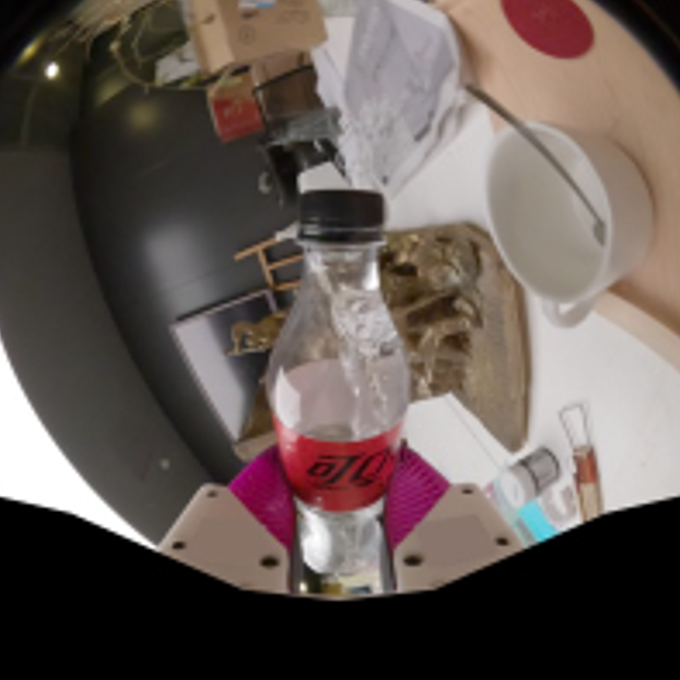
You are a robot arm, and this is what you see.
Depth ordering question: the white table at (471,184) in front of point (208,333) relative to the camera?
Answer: yes
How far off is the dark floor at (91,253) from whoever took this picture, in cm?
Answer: About 186.5 cm from the camera.
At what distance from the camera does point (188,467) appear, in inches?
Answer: I'd estimate 99.0 in.
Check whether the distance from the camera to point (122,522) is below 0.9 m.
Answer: no
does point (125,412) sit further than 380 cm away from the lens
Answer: no
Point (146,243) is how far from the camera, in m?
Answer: About 1.944 m.
